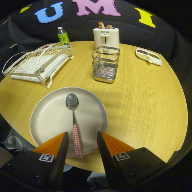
**Estimate the distance from the camera to the bottle at (63, 36). Answer in a sentence.**
That's 15.0 inches.

**Identify the one closer to the camera: the toaster at (106, 37) or the plate at (51, 120). Answer in a sentence.**
It looks like the plate is nearer.

**Looking from the camera, how much further away is the small divided tray at (148, 56) than the bench at (144, 106)? Tell me briefly.**
5.7 inches more distance.

**Kindly provide the distance between the plate at (51, 120) and the small divided tray at (148, 56). Tell me briefly.**
Straight line: 20.9 inches.

**Let me know the depth of the spoon at (73, 117). Answer in a sentence.**
That's 7.7 inches.

